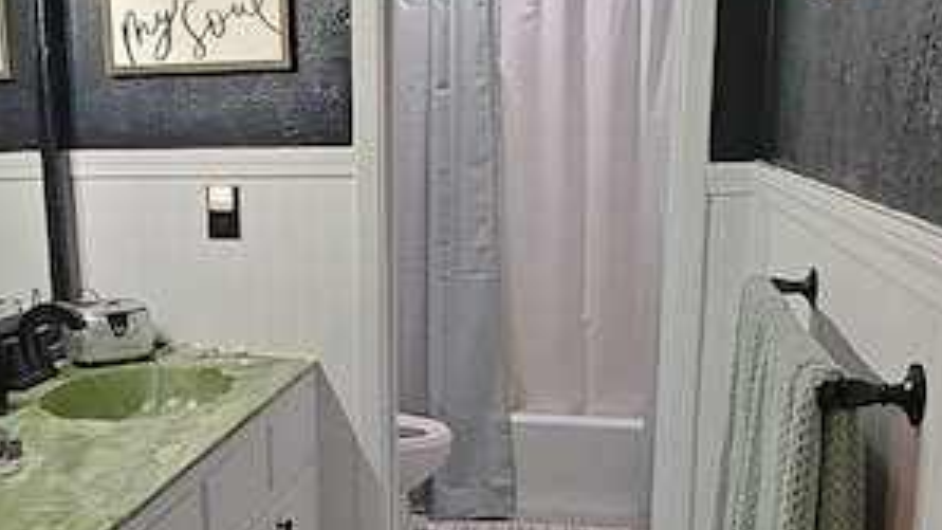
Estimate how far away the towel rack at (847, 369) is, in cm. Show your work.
Endpoints: (769, 284), (923, 423)
Actual size ≈ 18.9 cm
Apparent size = √((923 - 769)² + (423 - 284)²) = 207 px
Focal length ≈ 1060 px
Depth = focal length · actual size / apparent size = 1060 · 18.9 / 207 = 96.8 cm
